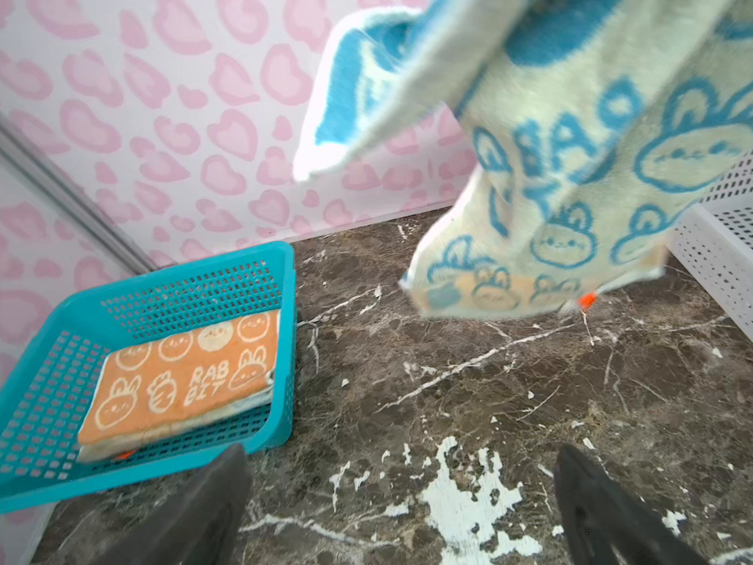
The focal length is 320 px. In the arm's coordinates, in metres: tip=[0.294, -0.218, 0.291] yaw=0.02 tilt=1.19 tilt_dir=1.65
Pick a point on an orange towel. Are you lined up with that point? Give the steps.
Orange towel: at (175, 383)
Where the gripper would land, going straight down: (436, 544)
Gap right in the picture ~ -0.329 m
Gap up in the picture ~ 0.163 m
Picture right, in the arm's axes = (cos(yaw), sin(yaw)) = (cos(0.02), sin(0.02)) = (1.000, 0.020)
Picture up, in the arm's axes = (-sin(yaw), cos(yaw)) = (-0.020, 1.000)
Move = gap right * picture right + gap up * picture up = -0.329 * (1.000, 0.020) + 0.163 * (-0.020, 1.000) = (-0.332, 0.156) m
New position = tip + move = (0.294, -0.218) + (-0.332, 0.156) = (-0.038, -0.062) m
Length of the move = sqrt((-0.332)**2 + 0.156**2) = 0.367 m
Lined up (within 0.02 m)? 0.367 >= 0.02, so no
